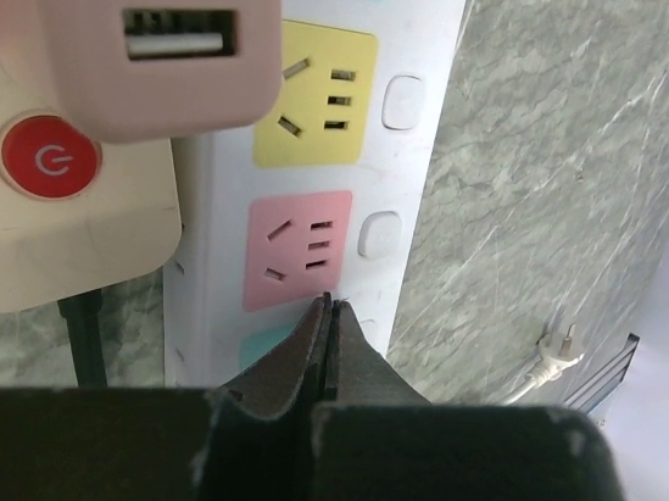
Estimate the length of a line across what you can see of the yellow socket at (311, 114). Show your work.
Physical size ≈ 3.4 cm
Endpoints: (303, 166), (326, 26)
Apparent size = √((326 − 303)² + (166 − 26)²) = 142 px
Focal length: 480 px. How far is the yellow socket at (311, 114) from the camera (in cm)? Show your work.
Depth = focal length × physical size / apparent size = 480 × 3.4 / 142 = 11.5 cm
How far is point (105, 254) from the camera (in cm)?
10.2
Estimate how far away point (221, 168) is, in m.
0.11
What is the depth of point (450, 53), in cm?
14.3
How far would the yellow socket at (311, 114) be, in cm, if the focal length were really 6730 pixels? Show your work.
Depth = focal length × physical size / apparent size = 6730 × 3.4 / 142 = 161.1 cm
